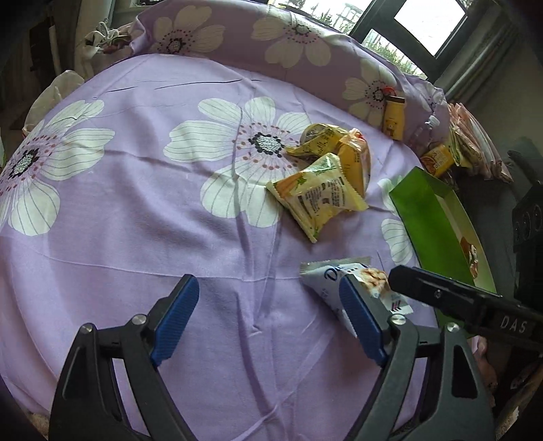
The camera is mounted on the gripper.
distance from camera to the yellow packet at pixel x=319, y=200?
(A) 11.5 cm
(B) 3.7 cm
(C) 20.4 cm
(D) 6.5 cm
(C)
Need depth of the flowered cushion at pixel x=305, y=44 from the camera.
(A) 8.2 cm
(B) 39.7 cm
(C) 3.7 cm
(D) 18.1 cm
(B)
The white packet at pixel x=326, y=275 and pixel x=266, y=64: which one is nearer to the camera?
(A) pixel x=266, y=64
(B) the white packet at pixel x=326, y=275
(B)
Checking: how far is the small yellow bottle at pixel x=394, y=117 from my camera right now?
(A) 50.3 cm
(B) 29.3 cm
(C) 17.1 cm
(A)
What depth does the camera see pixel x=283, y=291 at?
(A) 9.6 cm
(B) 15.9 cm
(B)
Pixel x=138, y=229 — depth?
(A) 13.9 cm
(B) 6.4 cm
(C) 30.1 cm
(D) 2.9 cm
(A)
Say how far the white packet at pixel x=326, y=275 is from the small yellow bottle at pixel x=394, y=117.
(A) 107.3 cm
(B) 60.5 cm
(B)
